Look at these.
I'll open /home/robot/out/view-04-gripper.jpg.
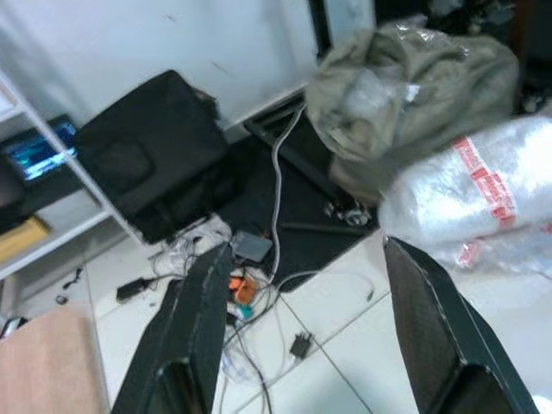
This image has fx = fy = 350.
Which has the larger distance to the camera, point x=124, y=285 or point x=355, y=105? point x=124, y=285
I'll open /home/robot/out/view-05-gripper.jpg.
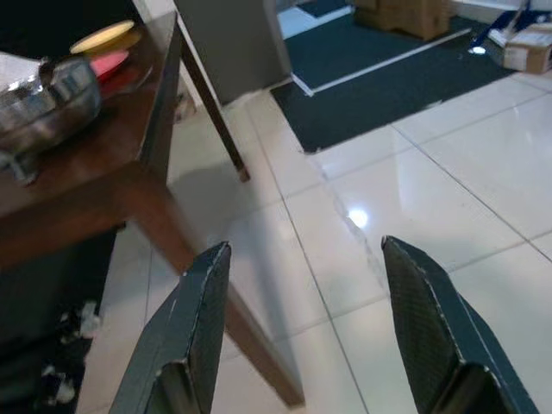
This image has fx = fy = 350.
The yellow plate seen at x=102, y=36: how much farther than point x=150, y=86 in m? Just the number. 0.501
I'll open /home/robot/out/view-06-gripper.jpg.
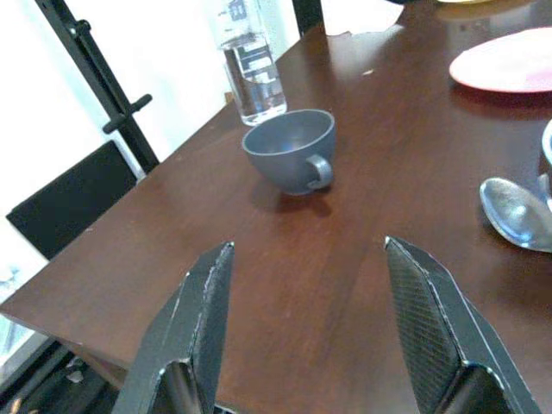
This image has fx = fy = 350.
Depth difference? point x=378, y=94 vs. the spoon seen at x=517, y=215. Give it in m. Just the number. 0.260
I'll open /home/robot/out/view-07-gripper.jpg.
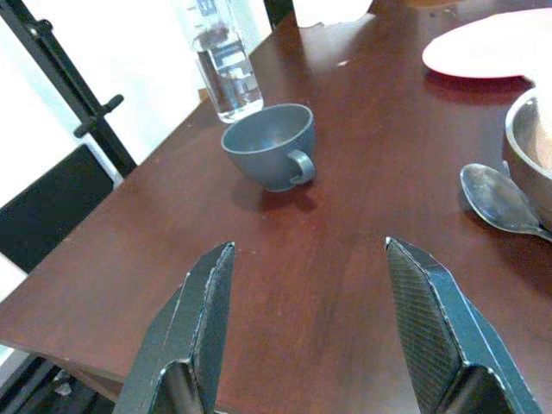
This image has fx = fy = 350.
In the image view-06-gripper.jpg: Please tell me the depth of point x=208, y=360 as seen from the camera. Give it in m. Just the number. 0.078
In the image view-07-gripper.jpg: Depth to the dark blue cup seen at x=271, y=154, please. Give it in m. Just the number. 0.316
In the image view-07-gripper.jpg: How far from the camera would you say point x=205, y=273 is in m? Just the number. 0.089
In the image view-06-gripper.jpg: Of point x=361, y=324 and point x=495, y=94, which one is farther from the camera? point x=495, y=94
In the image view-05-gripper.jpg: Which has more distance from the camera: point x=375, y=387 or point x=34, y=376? point x=34, y=376
